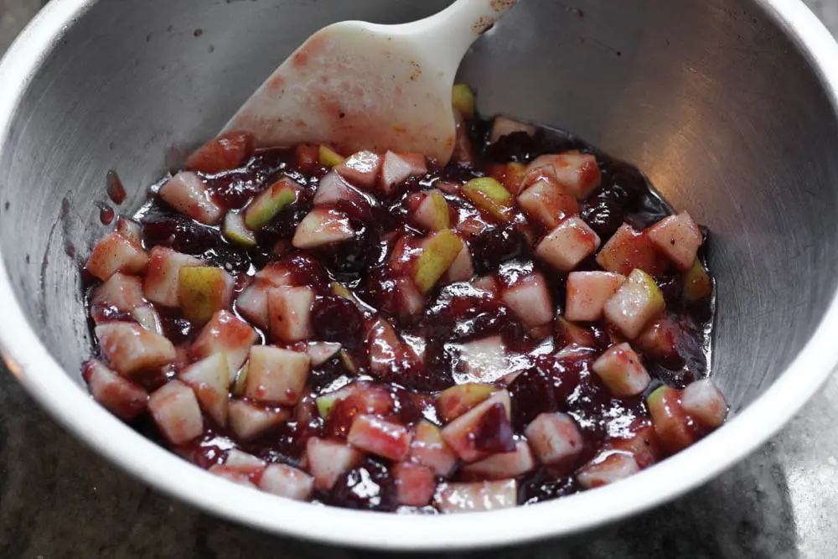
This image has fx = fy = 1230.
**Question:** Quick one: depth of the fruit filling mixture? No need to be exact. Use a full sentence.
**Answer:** The fruit filling mixture lies at roughly 34 cm from the camera.

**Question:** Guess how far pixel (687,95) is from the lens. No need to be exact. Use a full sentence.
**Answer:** From where the picture was taken, pixel (687,95) is about 37 cm away.

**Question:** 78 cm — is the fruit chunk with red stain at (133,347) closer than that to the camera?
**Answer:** yes

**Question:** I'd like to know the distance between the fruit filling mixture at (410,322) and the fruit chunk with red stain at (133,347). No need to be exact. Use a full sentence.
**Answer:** The real-world distance between the fruit filling mixture at (410,322) and the fruit chunk with red stain at (133,347) is approximately 7 cm.

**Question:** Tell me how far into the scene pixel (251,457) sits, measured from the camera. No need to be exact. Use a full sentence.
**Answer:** Along the camera's viewing axis, pixel (251,457) is 31 cm out.

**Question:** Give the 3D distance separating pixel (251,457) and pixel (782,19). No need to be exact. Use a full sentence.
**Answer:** The 3D distance between pixel (251,457) and pixel (782,19) comes to 18 cm.

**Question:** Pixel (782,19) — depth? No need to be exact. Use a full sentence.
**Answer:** Relative to the camera, pixel (782,19) sits at a depth of 33 cm.

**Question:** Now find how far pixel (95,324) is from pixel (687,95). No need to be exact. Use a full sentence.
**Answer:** distance from pixel (687,95) to pixel (95,324) is roughly 19 cm

